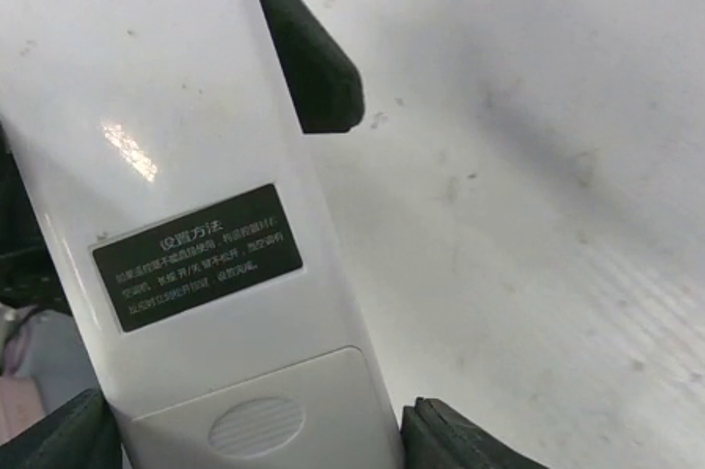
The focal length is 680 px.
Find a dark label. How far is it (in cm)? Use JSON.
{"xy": [223, 248], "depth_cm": 12.6}
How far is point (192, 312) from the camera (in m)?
0.129
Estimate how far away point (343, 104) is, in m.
0.153
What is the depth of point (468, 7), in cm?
28.3
